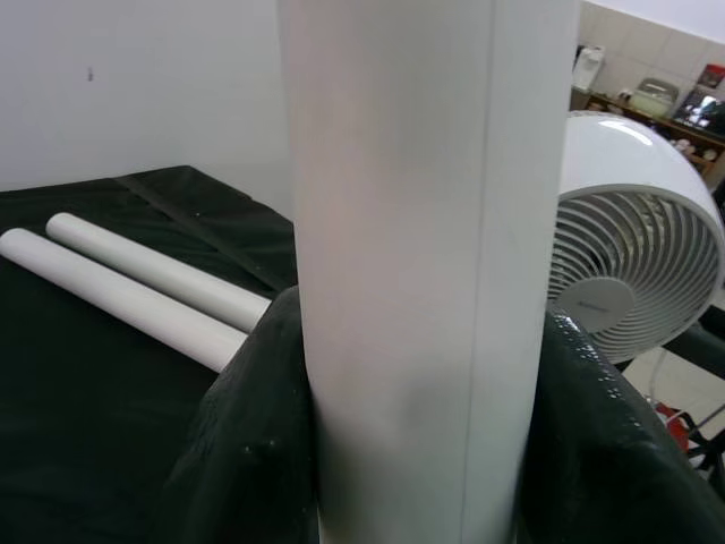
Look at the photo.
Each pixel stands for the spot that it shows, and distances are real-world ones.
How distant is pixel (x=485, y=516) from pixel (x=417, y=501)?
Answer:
approx 1.0 cm
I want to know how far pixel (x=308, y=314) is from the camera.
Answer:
6.2 cm from the camera.
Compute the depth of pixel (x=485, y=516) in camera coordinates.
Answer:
6.3 cm from the camera.
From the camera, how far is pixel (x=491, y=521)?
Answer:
6.4 cm.
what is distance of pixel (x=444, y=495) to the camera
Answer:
Pixel (x=444, y=495) sits about 6.1 cm away.
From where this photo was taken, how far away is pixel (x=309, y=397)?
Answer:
Roughly 6.5 cm.
